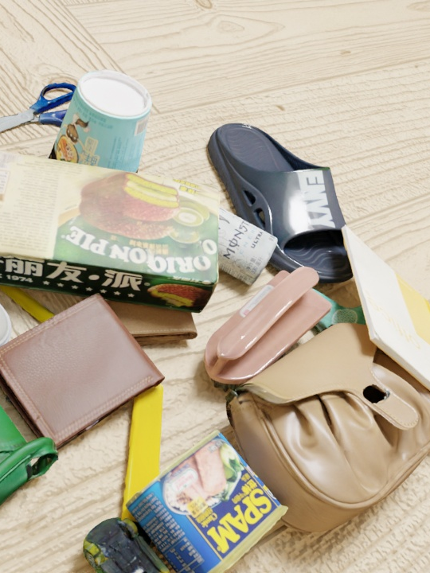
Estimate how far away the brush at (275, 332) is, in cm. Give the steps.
Edges: (210, 379), (319, 278)
Real size across the view ≈ 14.0 cm
Size in the image = √((319 - 210)² + (379 - 278)²) = 149 px
Focal length ≈ 730 px
Depth = focal length × real size / size in the image = 730 × 14.0 / 149 = 68.6 cm
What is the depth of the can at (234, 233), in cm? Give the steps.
Edges: (164, 181), (270, 257)
Real size across the view ≈ 14.0 cm
Size in the image = √((270 - 164)² + (257 - 181)²) = 130 px
Depth = focal length × real size / size in the image = 730 × 14.0 / 130 = 78.6 cm
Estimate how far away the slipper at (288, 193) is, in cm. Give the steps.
Edges: (250, 125), (329, 283)
Real size across the view ≈ 20.4 cm
Size in the image = √((329 - 250)² + (283 - 125)²) = 177 px
Depth = focal length × real size / size in the image = 730 × 20.4 / 177 = 84.1 cm
